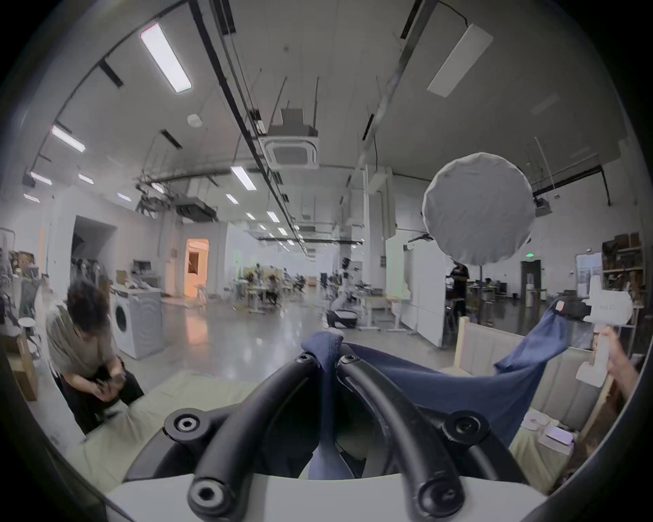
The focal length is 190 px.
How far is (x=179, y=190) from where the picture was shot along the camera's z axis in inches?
230.48

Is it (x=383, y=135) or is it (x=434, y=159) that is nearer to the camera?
(x=383, y=135)

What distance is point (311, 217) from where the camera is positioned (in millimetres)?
8278

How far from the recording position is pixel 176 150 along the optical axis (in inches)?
187.02

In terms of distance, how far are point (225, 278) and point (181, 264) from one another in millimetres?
1996

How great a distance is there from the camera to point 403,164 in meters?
6.061

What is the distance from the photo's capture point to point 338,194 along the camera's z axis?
26.942ft

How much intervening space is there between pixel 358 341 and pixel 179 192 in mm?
8020

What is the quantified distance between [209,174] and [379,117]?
445.2cm

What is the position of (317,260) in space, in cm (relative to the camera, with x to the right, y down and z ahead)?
(-36.4, -5.8, 792.0)

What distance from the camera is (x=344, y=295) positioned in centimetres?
421.5

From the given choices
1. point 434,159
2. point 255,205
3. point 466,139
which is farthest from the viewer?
point 255,205

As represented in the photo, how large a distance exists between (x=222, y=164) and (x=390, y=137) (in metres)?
5.772

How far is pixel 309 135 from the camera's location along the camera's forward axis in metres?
2.720

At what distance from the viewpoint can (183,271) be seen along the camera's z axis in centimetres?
612.4

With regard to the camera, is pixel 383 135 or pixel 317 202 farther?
pixel 317 202

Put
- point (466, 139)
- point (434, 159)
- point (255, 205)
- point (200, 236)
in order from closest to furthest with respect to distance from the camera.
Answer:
point (466, 139), point (434, 159), point (200, 236), point (255, 205)

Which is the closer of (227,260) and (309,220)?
(227,260)

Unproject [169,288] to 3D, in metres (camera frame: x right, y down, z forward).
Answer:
(-5.889, 1.003, 5.655)

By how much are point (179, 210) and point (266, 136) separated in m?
5.105

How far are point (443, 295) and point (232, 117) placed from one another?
6275mm

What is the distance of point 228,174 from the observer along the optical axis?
4.355 metres

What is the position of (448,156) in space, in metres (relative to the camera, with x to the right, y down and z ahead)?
(4.087, -3.559, 5.050)
